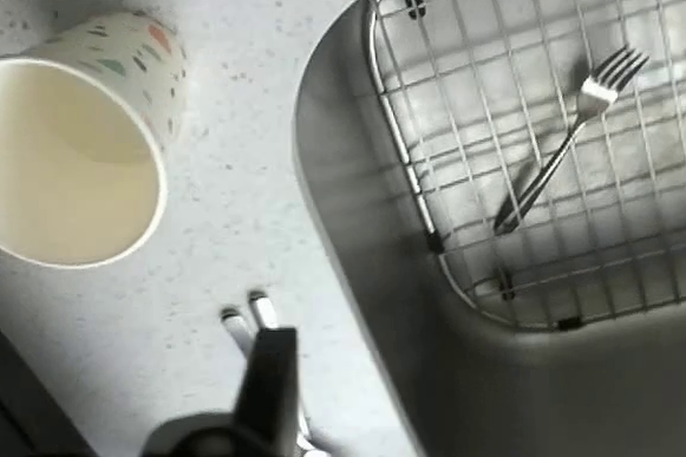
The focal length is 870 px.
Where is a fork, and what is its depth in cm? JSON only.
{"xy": [609, 78], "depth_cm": 62.1}
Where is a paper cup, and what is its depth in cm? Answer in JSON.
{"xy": [58, 119], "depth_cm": 39.7}
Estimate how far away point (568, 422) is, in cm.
69.3
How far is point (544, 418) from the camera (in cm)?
70.2
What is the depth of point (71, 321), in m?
0.502
